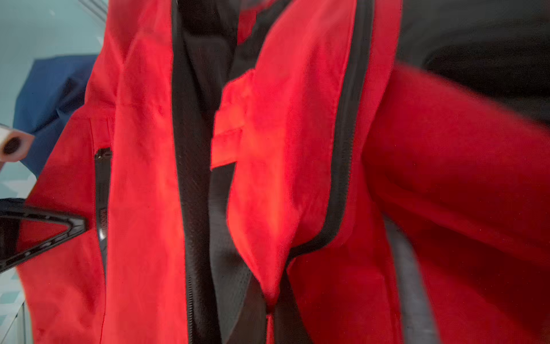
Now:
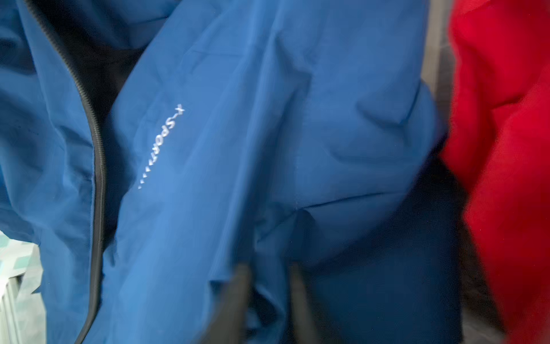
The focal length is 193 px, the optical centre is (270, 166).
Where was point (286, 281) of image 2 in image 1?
moved
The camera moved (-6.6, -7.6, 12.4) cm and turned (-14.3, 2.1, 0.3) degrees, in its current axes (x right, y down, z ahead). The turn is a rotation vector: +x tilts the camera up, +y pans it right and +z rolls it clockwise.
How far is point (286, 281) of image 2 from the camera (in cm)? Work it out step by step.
In image 1: it moved, so can't triangulate
Depth by eye ~ 7.7 cm
